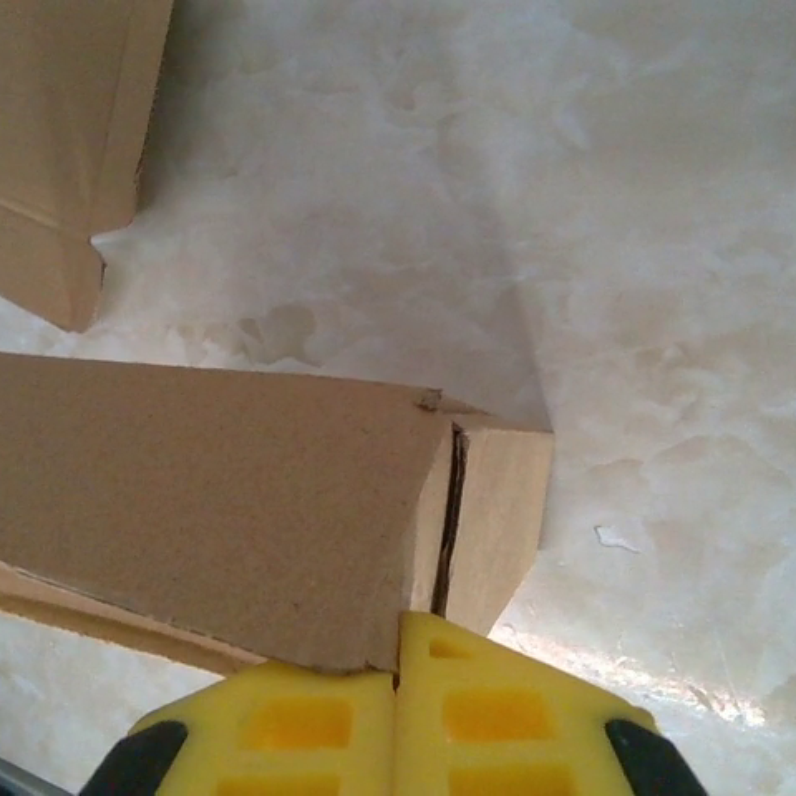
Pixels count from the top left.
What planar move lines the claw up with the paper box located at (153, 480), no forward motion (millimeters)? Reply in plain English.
Needs 35 mm left and 21 mm up to point at the paper box located at (153, 480).
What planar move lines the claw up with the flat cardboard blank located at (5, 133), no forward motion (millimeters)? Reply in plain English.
Needs 203 mm left and 53 mm up to point at the flat cardboard blank located at (5, 133).
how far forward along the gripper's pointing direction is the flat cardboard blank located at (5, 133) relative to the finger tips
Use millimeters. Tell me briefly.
306 mm more.
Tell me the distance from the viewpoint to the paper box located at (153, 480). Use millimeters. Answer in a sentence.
That's 95 mm.
